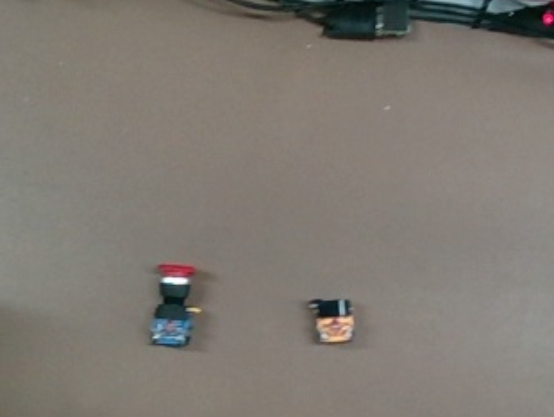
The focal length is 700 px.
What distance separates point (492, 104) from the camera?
2.361 ft

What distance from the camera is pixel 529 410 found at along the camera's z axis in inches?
26.00

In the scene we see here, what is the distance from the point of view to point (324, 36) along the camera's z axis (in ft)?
2.445

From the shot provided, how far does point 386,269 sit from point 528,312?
15.0 cm

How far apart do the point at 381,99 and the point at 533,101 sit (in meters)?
0.161

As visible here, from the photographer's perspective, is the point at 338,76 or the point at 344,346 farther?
the point at 338,76

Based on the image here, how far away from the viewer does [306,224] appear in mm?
710

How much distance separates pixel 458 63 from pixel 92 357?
1.584 ft

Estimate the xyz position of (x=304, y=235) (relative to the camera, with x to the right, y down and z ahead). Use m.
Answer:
(0.029, 0.028, 0.709)

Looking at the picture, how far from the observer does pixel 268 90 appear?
739 millimetres

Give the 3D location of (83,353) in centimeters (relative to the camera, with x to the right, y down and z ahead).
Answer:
(-19.2, 14.5, 70.2)

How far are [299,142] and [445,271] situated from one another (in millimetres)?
201

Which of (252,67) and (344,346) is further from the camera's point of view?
(252,67)

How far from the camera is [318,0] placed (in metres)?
0.744

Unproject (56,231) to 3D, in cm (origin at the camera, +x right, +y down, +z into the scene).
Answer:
(-22.2, 2.5, 72.7)

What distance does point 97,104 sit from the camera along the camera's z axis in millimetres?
749

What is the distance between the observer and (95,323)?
0.707 m

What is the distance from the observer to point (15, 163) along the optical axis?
0.743 metres

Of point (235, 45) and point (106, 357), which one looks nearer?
point (106, 357)

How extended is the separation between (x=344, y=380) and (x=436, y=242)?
0.168 m

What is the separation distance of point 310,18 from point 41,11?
0.932 feet
